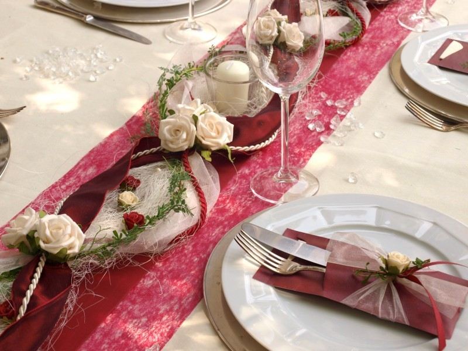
Operator: Could you check which is nearer to the camera, the green foliage sprig near (149, 220) or the glass votive holder?
Robot: green foliage sprig
Operator: In terms of distance to the camera, which is greater: pixel (89, 35) or the floral arrangement near (195, 129)?
Robot: pixel (89, 35)
Operator: how far behind pixel (138, 249), depth-wise, is pixel (78, 28)? Measure in centimeters. A rough figure will do. Just the number.
Robot: 46
